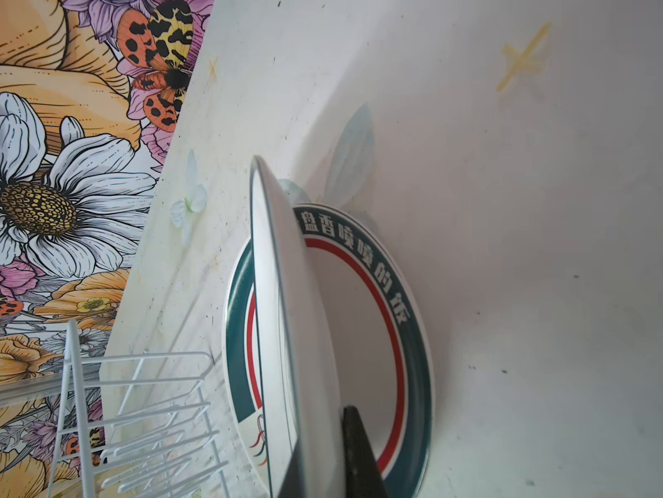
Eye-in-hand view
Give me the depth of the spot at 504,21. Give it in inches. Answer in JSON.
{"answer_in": 4.7}
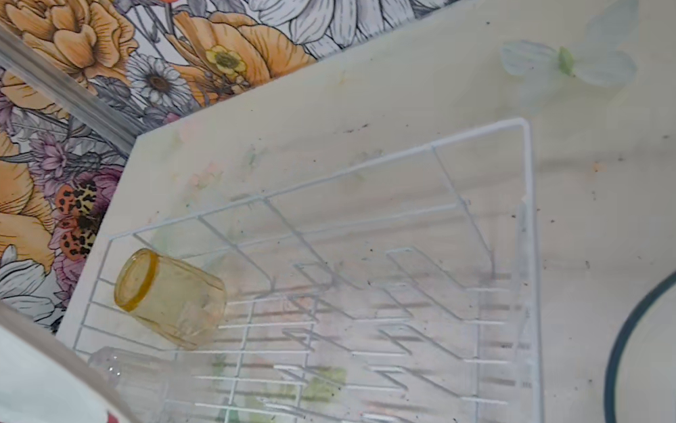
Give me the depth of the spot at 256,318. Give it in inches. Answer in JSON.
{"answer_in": 18.7}
